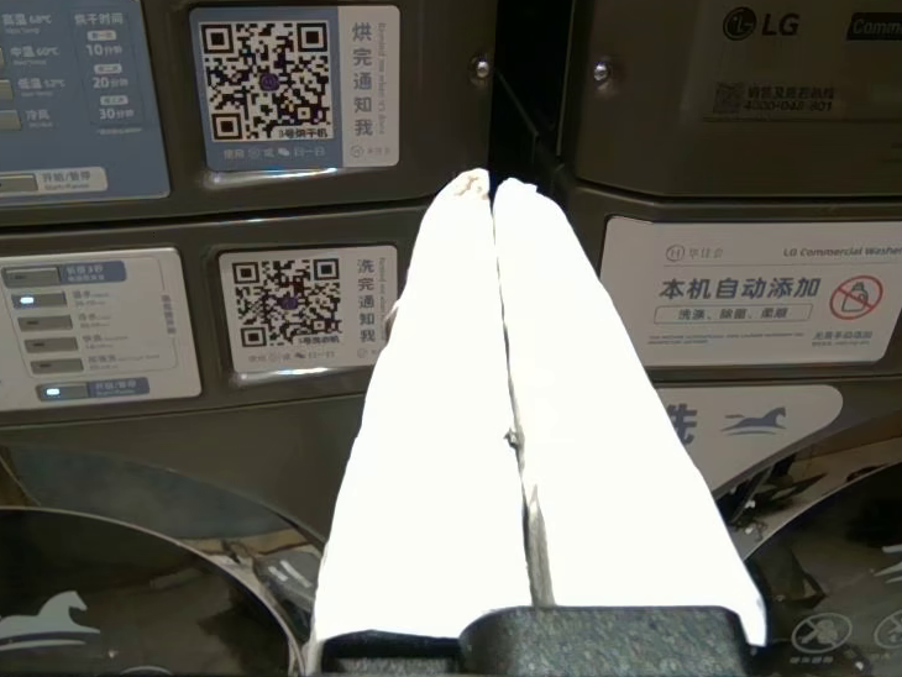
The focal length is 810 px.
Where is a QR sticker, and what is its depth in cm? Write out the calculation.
Pixel: (265, 56)
Edges: (205, 82), (332, 78)
Apparent span = √((332 - 205)² + (82 - 78)²) = 127 px
Real span ≈ 6.3 cm
Depth = focal length × real span / apparent span = 810 × 6.3 / 127 = 40.2 cm
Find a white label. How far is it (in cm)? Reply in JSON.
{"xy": [738, 294], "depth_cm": 49.3}
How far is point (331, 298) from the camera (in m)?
0.478
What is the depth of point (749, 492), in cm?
59.5
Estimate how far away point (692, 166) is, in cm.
44.6
